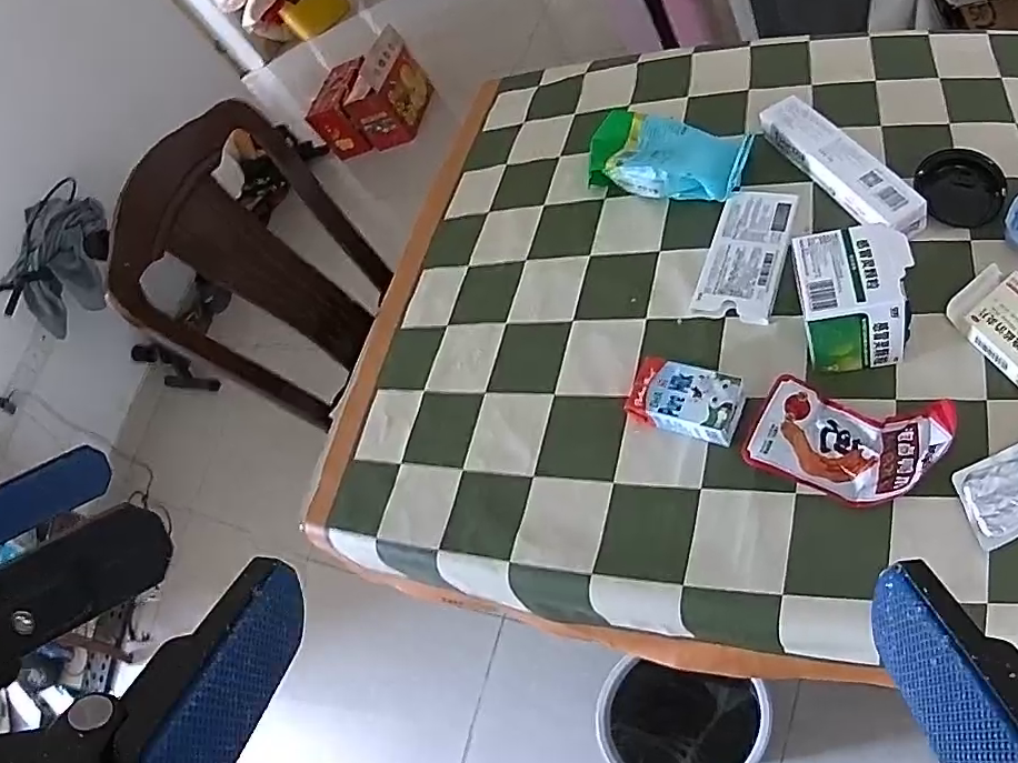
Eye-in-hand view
Is the width of the small red-and-blue milk carton at x=688, y=401 small enough for fingers that open to 20 millimeters?
no
The black liner is the target. Does the green-and-white cardboard box at x=852, y=300 need to go farther from the camera or closer to it to reach it? Answer with one word.
farther
i want the crumpled red foil snack wrapper at x=848, y=440 where the small red-and-blue milk carton at x=688, y=401 is. how far left/right, up/down and forward/back in camera terms? Report lengths in mm.
left 116 millimeters, up 28 millimeters, forward 46 millimeters
If the green-and-white cardboard box at x=852, y=300 stays put, which way does the black liner go to reach it, right or left?
right
in the picture, is the green-and-white cardboard box at x=852, y=300 down or up relative to the crumpled red foil snack wrapper?
up
